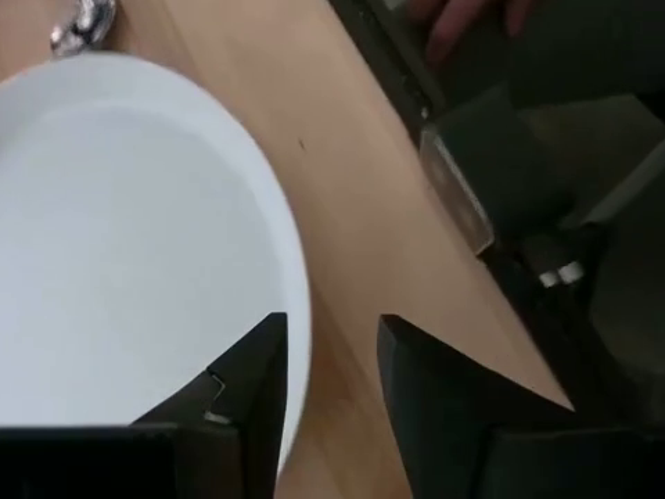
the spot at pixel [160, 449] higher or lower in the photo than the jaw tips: Lower.
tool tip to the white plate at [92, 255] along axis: 13 cm.
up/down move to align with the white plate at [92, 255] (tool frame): Down 3 cm.
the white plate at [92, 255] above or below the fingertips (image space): Above.
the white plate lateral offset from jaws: Left 12 cm.
